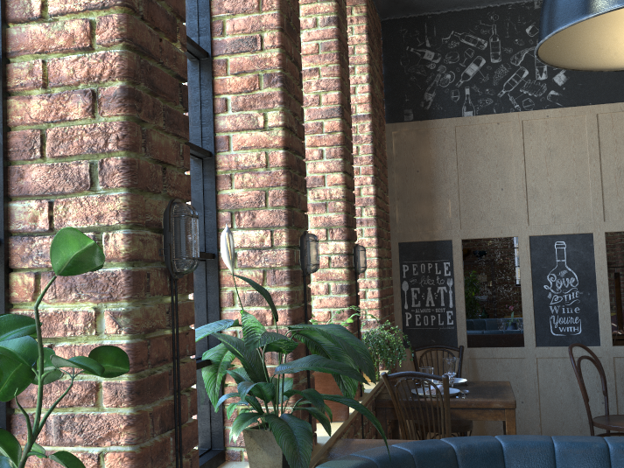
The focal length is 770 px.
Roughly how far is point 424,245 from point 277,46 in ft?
10.8

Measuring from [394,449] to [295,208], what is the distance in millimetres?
883

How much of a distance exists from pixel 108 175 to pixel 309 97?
8.30 feet

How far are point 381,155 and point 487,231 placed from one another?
0.95 meters

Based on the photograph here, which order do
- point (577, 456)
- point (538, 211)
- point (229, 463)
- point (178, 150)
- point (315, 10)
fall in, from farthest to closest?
point (538, 211), point (315, 10), point (577, 456), point (229, 463), point (178, 150)

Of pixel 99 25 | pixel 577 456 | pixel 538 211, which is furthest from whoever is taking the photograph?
pixel 538 211

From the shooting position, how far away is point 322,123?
377 cm

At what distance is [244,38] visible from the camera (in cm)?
259

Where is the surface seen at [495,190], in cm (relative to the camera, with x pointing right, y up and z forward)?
(129, 31, 556)

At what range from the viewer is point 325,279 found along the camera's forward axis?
3.73 meters

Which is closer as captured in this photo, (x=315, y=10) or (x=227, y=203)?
(x=227, y=203)

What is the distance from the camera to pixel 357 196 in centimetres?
496

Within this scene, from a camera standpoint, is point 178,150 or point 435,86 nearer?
point 178,150

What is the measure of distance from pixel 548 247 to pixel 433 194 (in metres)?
0.86

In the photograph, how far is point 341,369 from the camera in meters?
2.12

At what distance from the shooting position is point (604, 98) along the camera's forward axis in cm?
547

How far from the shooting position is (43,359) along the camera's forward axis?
3.20 ft

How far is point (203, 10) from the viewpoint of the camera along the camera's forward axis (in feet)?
8.56

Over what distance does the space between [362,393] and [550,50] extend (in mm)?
2494

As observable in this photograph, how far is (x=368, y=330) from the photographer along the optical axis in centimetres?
491

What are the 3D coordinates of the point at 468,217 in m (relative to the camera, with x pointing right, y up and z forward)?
(1.11, 0.12, 5.59)

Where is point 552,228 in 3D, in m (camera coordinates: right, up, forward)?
(1.65, 0.04, 5.47)

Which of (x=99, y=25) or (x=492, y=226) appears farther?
(x=492, y=226)
